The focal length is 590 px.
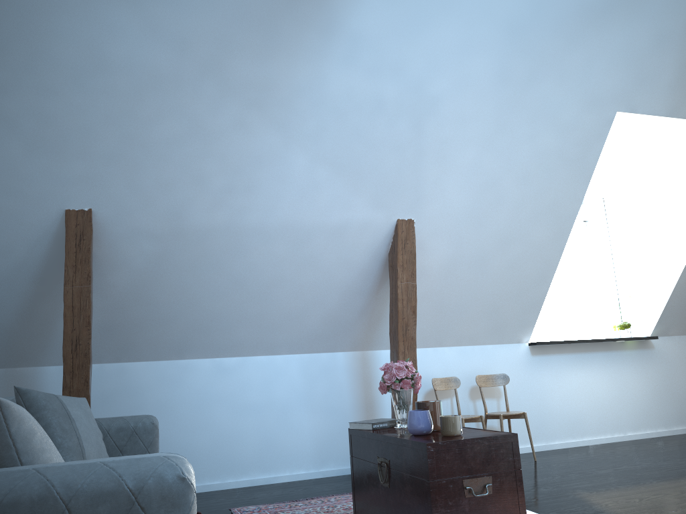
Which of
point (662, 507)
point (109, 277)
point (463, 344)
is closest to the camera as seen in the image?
point (662, 507)

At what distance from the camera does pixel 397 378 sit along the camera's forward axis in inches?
123

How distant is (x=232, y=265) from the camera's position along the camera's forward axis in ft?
13.6

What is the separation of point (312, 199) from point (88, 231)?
1.45m

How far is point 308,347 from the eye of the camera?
4722 millimetres

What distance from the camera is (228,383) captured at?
4506 mm

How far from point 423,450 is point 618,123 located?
3501mm

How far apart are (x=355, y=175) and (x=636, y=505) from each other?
8.43 feet

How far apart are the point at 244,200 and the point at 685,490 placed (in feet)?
10.5

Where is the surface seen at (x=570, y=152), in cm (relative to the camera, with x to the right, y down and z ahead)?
(173, -79, 453)

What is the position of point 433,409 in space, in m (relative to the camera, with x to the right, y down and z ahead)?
(0.42, 0.71, 2.74)

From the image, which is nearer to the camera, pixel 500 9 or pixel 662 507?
pixel 662 507

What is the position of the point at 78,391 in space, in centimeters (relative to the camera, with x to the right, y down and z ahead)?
(-161, 82, 361)

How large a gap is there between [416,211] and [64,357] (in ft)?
8.34

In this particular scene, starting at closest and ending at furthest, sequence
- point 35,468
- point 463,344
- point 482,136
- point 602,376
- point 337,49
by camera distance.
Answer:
point 35,468
point 337,49
point 482,136
point 463,344
point 602,376

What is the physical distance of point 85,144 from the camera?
348 cm

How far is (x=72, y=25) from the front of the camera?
10.4 feet

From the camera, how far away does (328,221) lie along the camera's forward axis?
4210mm

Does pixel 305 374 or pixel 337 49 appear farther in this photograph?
pixel 305 374

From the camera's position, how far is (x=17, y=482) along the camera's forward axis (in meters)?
1.24

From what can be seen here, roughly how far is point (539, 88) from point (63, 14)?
304 cm

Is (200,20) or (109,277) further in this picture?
(109,277)

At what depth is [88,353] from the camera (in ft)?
11.9
